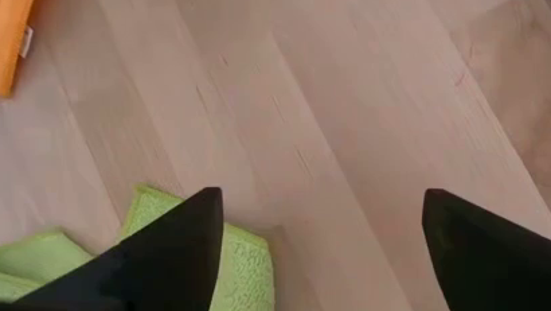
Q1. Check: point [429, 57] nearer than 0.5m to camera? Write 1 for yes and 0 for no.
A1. 1

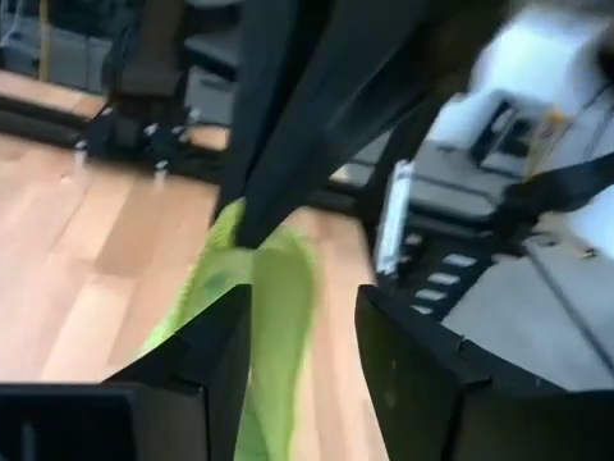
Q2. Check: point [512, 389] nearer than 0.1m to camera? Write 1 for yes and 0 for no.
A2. 1

